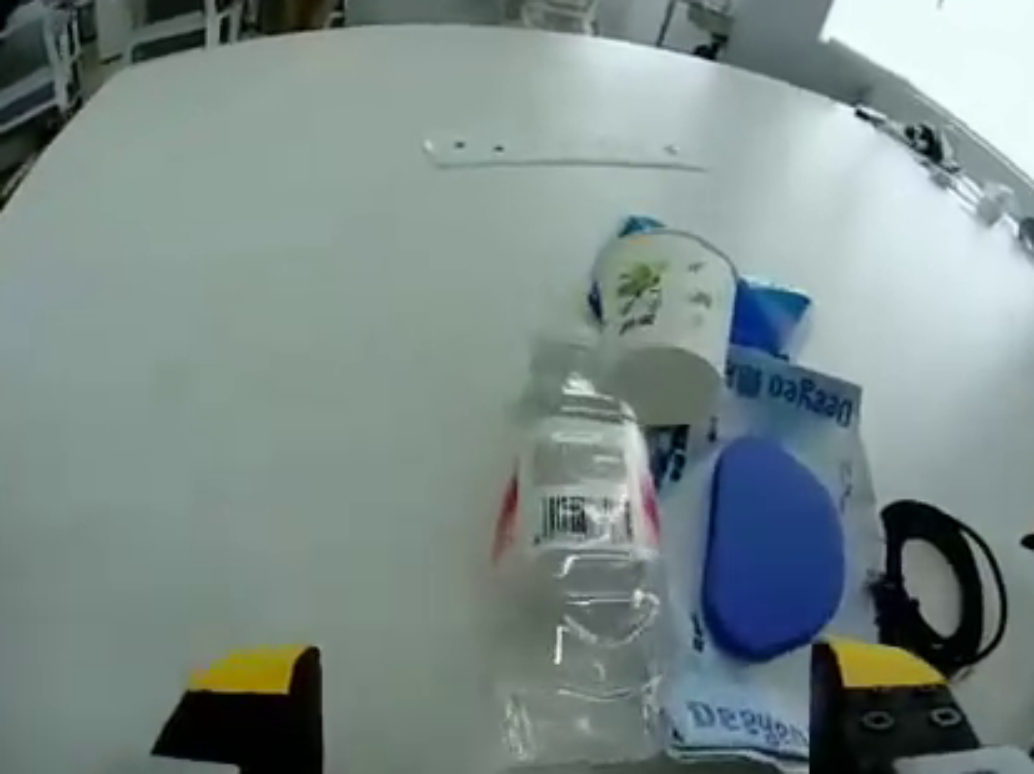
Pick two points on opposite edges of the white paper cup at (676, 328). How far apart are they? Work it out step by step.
Real size ~ 5.6 cm
Edge pixels: (603, 328), (728, 328)
Size in pixels = 728 - 603 = 125 px
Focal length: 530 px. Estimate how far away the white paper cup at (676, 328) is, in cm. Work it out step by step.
Distance from the camera = focal length * real size / size in pixels = 530 * 5.6 / 125 = 23.7 cm
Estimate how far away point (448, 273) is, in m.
0.29
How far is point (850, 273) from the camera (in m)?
0.43
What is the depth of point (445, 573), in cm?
19.1
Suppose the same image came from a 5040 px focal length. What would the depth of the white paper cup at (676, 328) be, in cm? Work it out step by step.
Distance from the camera = focal length * real size / size in pixels = 5040 * 5.6 / 125 = 225.8 cm
